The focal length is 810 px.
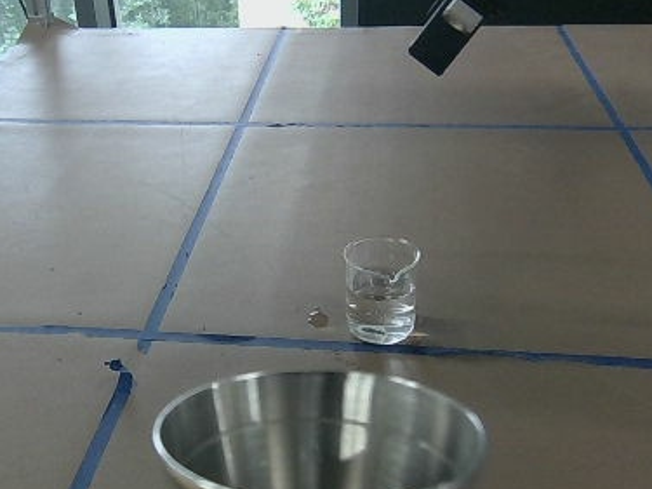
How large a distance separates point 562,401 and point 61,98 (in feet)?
2.386

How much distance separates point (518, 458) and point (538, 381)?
7.2 cm

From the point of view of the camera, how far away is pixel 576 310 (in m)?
0.584

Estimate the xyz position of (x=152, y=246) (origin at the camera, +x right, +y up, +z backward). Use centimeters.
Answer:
(-14.5, -0.1, -66.4)

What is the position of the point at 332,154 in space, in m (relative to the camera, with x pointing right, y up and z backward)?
(0.006, 0.091, -0.827)

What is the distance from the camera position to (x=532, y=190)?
2.461ft

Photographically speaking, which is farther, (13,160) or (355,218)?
(13,160)

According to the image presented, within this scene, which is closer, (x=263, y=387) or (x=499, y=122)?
(x=263, y=387)

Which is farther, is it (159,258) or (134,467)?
(159,258)

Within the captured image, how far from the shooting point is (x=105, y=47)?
1178mm

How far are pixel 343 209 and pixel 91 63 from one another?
1.844 feet

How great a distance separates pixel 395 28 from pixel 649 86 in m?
0.387

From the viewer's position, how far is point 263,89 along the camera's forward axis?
100.6 centimetres

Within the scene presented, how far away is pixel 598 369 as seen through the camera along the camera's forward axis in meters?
0.525

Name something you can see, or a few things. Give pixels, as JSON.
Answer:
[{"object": "glass", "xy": [381, 293]}]

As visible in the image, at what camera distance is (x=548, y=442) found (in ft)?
1.534

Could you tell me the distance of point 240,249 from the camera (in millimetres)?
658

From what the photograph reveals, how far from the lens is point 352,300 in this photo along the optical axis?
547 millimetres
